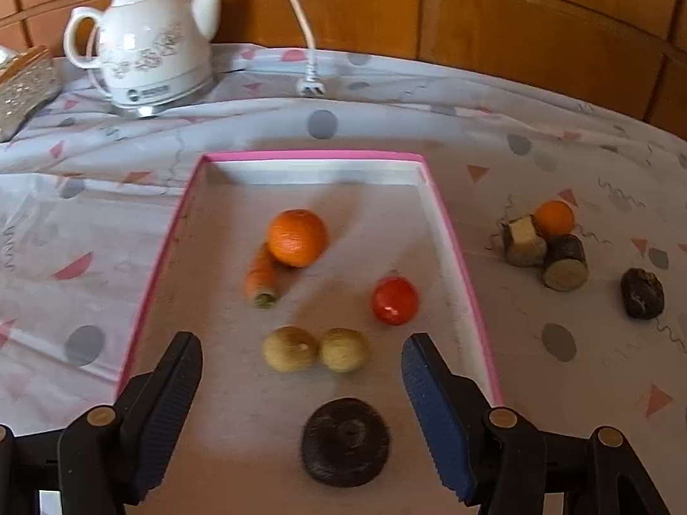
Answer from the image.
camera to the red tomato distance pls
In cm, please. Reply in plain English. 22.0 cm from the camera.
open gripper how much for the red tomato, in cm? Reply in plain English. It's about 2.8 cm across.
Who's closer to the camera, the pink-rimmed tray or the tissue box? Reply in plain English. Looks like the pink-rimmed tray.
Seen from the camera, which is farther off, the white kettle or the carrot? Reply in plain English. The white kettle is further.
